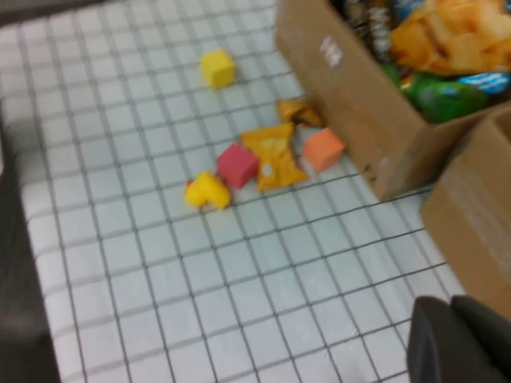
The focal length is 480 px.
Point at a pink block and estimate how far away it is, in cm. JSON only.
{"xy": [236, 163], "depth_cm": 57.4}
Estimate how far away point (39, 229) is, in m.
0.54
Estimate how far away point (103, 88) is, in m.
0.65
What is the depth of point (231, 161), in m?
0.58
